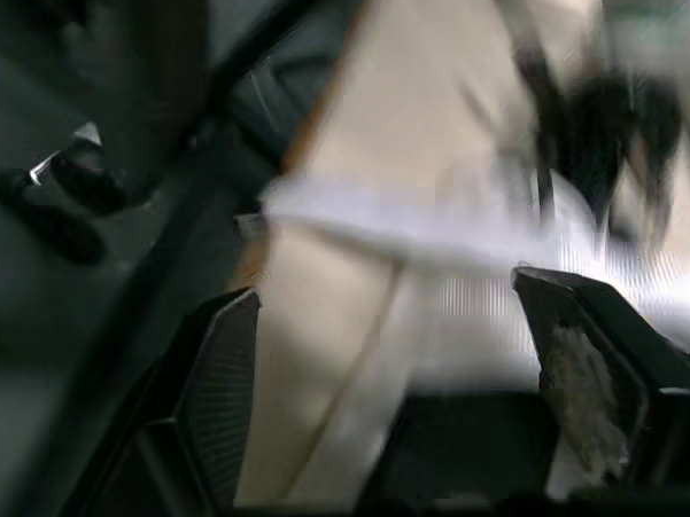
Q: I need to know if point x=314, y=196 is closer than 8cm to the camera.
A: no
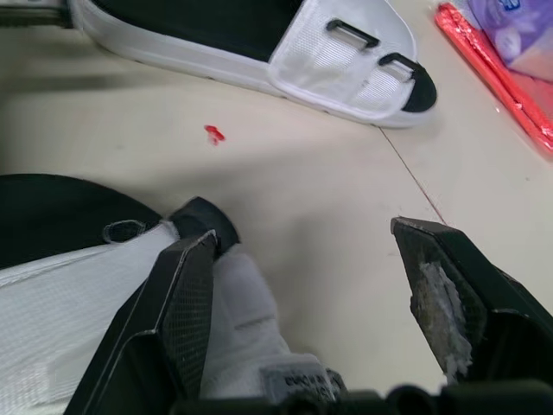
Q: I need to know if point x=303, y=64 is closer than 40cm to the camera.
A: yes
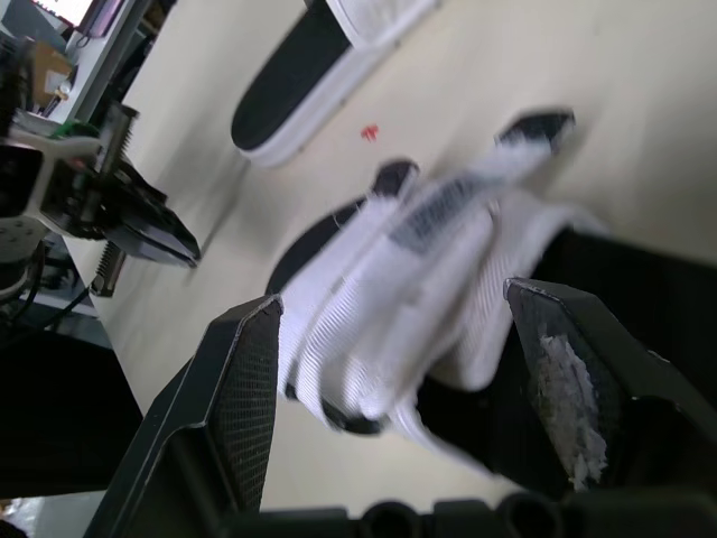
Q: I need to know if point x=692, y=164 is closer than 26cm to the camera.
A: yes
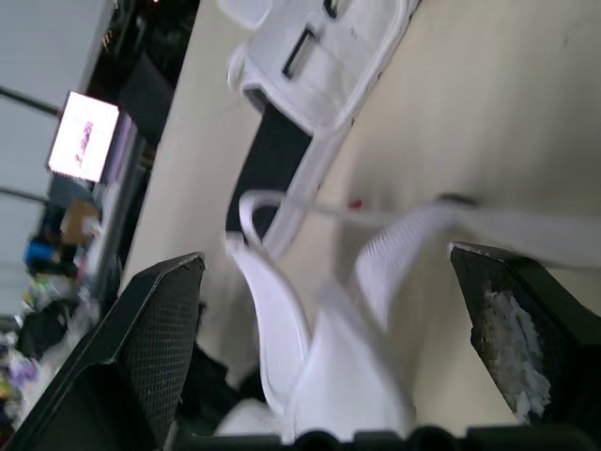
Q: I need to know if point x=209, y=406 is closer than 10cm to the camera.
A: no
